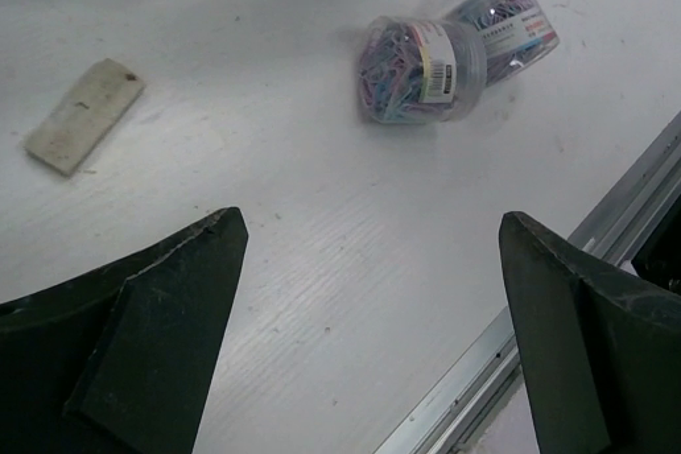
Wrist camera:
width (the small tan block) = 23 mm
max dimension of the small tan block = 55 mm
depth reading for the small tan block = 228 mm
